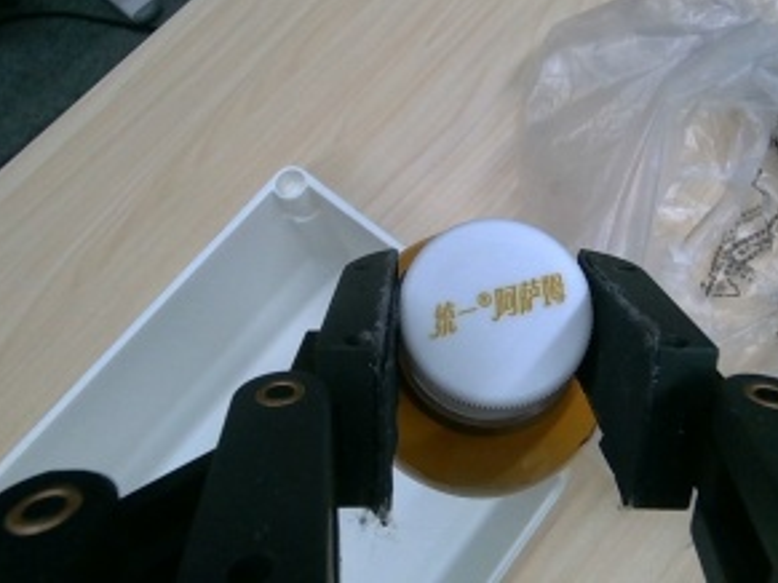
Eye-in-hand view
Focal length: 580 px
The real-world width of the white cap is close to 3.0 cm.
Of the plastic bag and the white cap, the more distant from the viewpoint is the plastic bag.
